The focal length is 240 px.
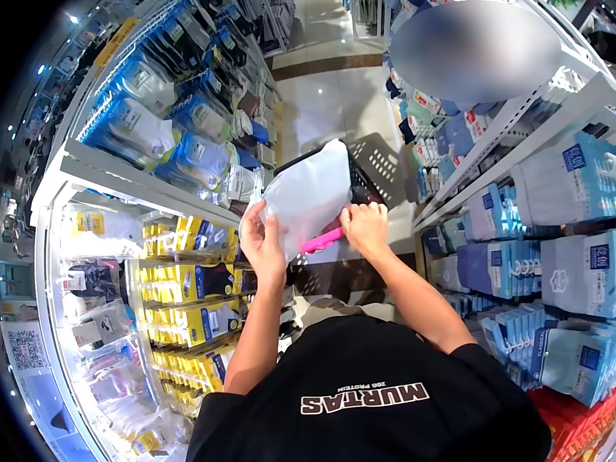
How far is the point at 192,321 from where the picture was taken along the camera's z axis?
0.53 metres

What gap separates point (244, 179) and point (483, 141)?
33.09 inches

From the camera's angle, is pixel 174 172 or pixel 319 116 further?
pixel 319 116

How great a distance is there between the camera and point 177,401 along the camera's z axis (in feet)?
1.72

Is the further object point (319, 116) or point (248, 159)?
point (319, 116)

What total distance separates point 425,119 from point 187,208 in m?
0.99

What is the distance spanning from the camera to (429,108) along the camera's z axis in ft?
2.55

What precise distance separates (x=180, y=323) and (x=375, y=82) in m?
2.25

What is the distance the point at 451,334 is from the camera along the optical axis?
309 mm

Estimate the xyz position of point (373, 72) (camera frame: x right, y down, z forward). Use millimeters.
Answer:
(542, -1483, 1768)

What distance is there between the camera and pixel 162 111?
0.56 metres

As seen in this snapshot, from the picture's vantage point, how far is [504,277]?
362 mm

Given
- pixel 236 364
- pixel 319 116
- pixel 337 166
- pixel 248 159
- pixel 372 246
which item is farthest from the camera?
pixel 319 116

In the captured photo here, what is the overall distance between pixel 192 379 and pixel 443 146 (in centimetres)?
121.0

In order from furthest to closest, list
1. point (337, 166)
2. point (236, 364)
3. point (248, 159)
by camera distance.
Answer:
1. point (248, 159)
2. point (337, 166)
3. point (236, 364)

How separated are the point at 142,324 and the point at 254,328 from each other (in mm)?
484

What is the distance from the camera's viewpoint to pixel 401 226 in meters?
1.50

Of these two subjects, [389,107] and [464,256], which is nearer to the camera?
[464,256]

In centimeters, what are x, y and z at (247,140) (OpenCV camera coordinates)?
(-29.6, -43.0, 104.2)

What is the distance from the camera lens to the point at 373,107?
177.4cm

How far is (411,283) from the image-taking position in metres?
0.40

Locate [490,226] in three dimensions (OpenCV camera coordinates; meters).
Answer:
(0.424, -0.017, 0.431)

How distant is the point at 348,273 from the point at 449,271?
88.9 cm
